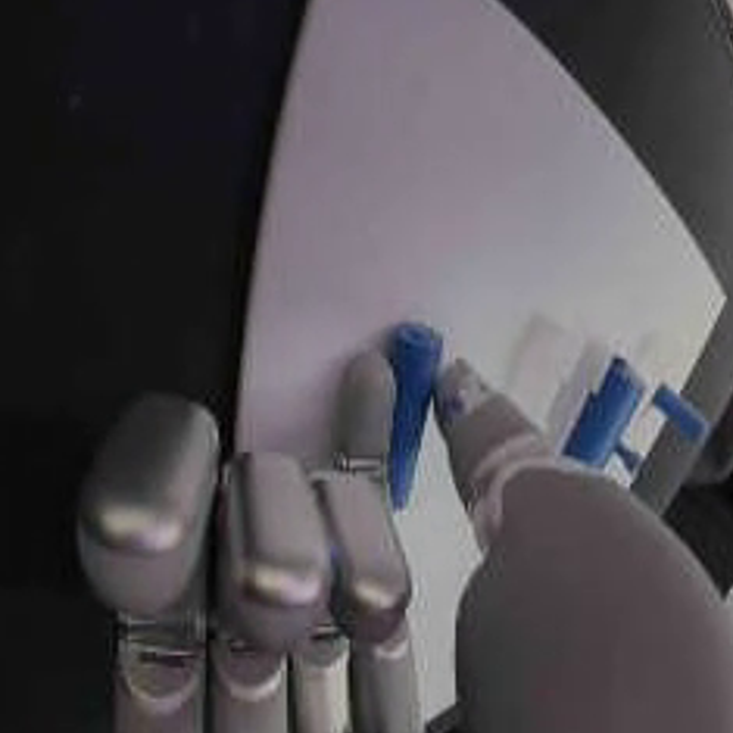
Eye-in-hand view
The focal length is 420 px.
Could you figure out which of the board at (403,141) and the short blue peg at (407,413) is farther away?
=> The short blue peg.
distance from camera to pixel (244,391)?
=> Roughly 107 millimetres.
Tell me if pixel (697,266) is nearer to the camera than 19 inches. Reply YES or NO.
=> YES.
